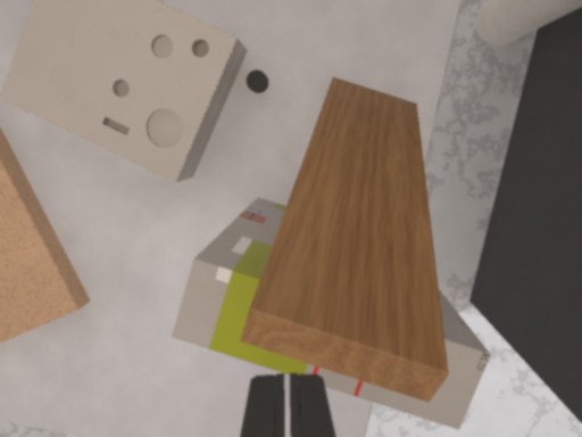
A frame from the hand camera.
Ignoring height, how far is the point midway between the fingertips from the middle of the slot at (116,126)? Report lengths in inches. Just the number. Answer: 5.3
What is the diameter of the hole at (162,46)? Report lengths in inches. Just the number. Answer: 0.6
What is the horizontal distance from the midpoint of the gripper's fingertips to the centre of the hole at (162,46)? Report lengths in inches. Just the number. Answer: 5.4
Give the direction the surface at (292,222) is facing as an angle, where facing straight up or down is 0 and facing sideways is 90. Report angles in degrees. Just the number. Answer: 66
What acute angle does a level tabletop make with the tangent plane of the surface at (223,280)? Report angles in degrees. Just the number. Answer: 0
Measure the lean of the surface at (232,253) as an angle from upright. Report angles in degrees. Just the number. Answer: 0
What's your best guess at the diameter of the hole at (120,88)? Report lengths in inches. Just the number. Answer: 0.4
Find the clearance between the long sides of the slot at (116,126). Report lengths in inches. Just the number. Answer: 0.2
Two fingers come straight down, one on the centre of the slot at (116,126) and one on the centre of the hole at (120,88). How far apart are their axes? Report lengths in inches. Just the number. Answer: 0.9
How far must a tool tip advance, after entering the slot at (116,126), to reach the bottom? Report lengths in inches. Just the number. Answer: 0.3
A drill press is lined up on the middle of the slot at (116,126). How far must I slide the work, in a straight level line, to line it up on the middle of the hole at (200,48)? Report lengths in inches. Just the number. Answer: 2.9
